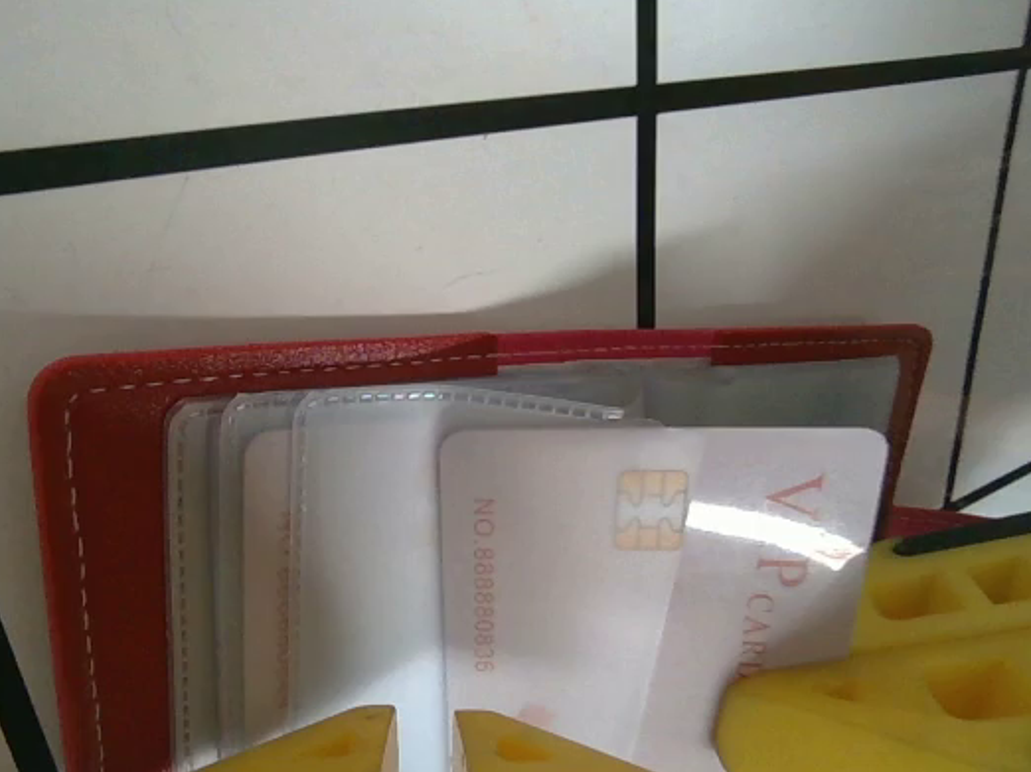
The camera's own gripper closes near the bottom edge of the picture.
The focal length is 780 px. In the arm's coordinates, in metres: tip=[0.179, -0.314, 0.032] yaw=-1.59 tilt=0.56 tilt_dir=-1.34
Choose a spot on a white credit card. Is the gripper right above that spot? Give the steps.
White credit card: pixel (656, 575)
Spot straight below the gripper: (379, 694)
Gap right in the image ≈ 0.033 m
Gap up in the image ≈ 0.016 m
Image right, in the arm's axes = (cos(yaw), sin(yaw)) = (cos(-1.59), sin(-1.59)) = (-0.019, -1.000)
Image up, in the arm's axes = (-sin(yaw), cos(yaw)) = (1.000, -0.019)
Move = gap right × image right + gap up × image up = 0.033 × (-0.019, -1.000) + 0.016 × (1.000, -0.019) = (0.015, -0.033) m
Target = tip + move = (0.179, -0.314) + (0.015, -0.033) = (0.194, -0.347) m
Length of the move = √(0.015² + (-0.033)²) = 0.036 m
Lined up (within 0.02 m)? 0.036 ≥ 0.02, so no
